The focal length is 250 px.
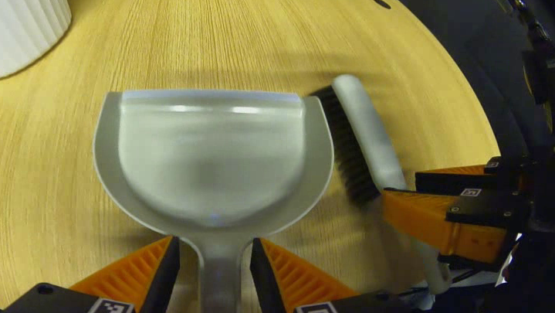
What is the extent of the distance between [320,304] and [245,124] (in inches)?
6.28

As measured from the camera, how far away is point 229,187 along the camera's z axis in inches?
7.15

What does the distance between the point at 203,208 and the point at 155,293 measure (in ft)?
0.310

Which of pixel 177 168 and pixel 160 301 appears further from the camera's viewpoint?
pixel 177 168

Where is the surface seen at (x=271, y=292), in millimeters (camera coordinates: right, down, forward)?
(1, 66, 93)

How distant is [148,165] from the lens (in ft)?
0.549

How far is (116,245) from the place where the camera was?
143 millimetres

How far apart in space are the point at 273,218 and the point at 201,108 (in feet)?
0.371

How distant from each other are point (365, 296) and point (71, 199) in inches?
8.18

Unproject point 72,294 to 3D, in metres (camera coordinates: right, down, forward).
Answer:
(-0.069, 0.062, 0.053)

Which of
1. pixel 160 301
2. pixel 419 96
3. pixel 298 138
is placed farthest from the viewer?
pixel 419 96

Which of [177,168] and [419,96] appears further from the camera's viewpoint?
[419,96]

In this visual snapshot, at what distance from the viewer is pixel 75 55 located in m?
0.181

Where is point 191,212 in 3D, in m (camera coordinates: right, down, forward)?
(-0.060, 0.047, 0.166)

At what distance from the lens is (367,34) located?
32.6cm

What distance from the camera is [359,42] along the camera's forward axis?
0.308m

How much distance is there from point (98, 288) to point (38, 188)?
14.4 centimetres

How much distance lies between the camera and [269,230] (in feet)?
0.512

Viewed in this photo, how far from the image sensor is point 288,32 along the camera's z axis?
272 mm

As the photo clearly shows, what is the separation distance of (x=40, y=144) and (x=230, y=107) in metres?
0.181

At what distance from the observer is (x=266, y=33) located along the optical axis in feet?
0.857

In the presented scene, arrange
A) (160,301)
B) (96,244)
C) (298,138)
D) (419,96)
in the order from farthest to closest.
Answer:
1. (419,96)
2. (298,138)
3. (96,244)
4. (160,301)
